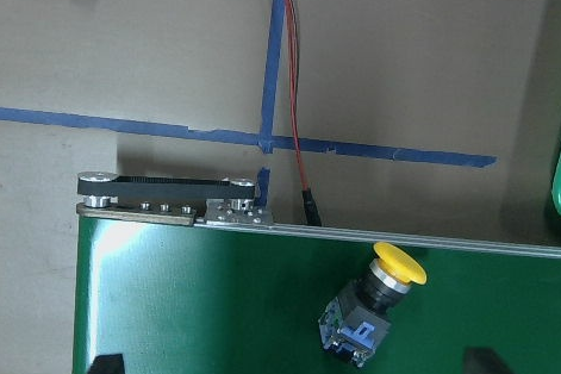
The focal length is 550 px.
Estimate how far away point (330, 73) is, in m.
0.43
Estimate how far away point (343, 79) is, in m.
0.43
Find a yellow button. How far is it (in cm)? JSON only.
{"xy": [394, 261], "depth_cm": 34.2}
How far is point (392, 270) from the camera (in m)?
0.34
